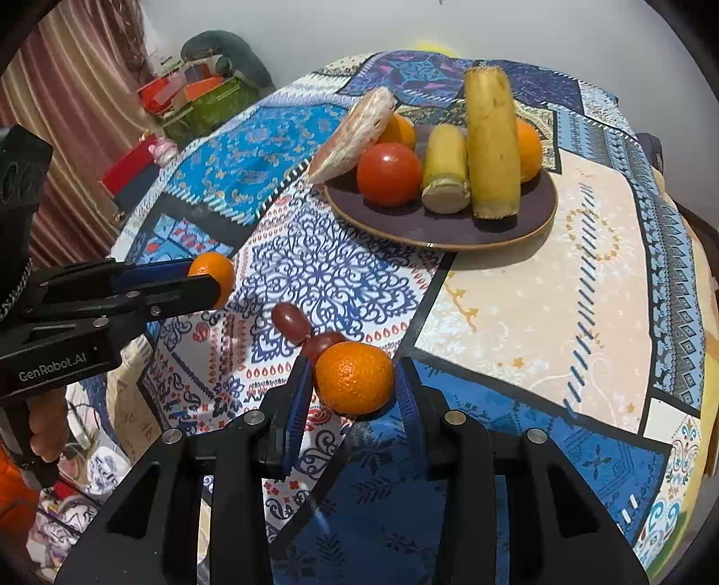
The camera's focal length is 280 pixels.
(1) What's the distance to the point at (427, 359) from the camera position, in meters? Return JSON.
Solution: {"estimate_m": 0.142}
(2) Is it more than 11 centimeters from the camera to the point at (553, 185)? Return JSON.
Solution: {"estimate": true}
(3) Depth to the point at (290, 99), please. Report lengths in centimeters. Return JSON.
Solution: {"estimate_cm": 41.0}
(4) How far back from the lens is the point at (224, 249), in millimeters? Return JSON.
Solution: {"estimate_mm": 237}
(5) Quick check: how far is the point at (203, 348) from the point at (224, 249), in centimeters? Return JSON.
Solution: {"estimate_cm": 10.2}
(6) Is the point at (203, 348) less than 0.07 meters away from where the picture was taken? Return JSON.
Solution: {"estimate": false}
